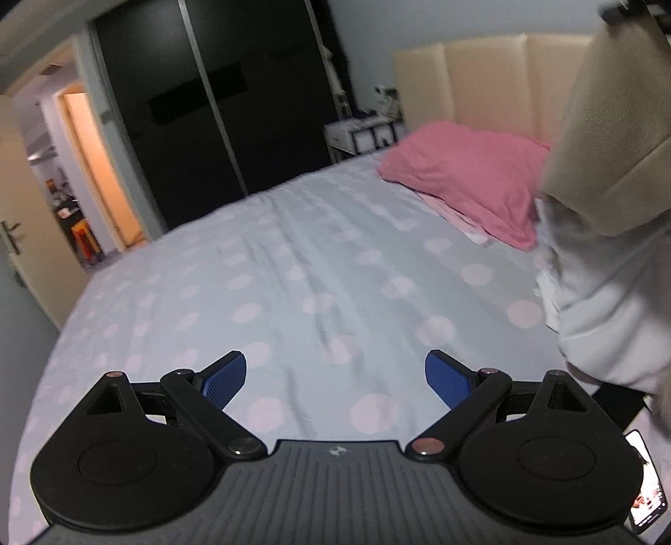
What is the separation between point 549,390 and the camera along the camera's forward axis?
74 millimetres

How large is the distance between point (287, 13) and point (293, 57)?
430mm

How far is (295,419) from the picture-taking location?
479mm

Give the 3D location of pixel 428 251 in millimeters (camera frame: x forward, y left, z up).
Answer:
(781, -229, 57)

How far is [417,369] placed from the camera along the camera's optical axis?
50.8 cm

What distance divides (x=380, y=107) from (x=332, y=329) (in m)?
1.87

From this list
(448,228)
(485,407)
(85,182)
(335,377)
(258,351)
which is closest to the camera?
(485,407)

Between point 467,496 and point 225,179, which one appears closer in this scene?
point 467,496

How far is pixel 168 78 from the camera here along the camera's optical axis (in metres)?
1.81

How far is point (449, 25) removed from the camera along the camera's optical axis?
1029mm

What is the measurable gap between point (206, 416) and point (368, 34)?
89.77 inches

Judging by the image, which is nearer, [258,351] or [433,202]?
[258,351]

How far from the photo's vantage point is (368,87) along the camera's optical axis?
199.9 cm

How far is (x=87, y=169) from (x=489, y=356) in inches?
174.26

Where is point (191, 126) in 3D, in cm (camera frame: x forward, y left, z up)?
(208.8, 121.7, 119.1)

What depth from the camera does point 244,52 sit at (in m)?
1.92

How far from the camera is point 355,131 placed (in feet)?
5.79

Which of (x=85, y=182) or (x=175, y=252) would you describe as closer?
(x=175, y=252)

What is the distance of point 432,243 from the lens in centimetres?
80.4

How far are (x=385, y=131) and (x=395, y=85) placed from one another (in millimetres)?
333

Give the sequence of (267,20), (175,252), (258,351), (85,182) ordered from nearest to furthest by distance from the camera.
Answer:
(258,351), (175,252), (267,20), (85,182)

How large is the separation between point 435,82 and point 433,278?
108.4cm

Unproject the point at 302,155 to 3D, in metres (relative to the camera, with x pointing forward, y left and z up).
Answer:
(2.514, 0.326, 1.012)
